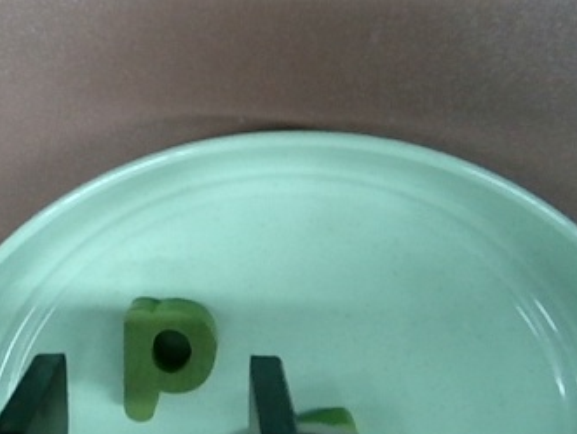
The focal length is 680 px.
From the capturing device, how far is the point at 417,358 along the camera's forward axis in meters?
0.194

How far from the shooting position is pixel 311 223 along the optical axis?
179mm

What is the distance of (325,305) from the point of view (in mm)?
187

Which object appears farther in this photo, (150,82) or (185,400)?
(185,400)

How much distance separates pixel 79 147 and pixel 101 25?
0.032 meters

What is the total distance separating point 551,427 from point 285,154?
0.112 m

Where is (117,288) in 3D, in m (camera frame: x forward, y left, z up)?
(0.180, 0.046, -0.019)

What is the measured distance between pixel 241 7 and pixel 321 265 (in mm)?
70

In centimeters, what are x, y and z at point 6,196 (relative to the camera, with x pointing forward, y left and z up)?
(17.4, 7.6, 0.5)

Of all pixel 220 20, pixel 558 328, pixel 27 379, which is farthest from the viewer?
pixel 558 328

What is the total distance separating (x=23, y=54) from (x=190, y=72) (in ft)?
0.143

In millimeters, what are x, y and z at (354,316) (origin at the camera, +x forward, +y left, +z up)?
(189, -17, -26)

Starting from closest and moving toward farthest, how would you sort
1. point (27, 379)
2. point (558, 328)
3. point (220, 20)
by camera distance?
point (27, 379) < point (220, 20) < point (558, 328)

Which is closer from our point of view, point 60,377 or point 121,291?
point 60,377

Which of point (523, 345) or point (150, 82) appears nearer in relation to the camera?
point (150, 82)

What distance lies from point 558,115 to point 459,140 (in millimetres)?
26

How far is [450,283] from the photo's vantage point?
18.7 cm

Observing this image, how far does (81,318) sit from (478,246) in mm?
106

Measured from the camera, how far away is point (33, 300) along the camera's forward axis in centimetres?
17.3

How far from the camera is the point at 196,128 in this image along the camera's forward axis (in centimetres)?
17.4

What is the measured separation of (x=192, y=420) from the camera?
0.194m

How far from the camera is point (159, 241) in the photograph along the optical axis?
0.176m

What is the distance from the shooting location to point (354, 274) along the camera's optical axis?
18.5 cm
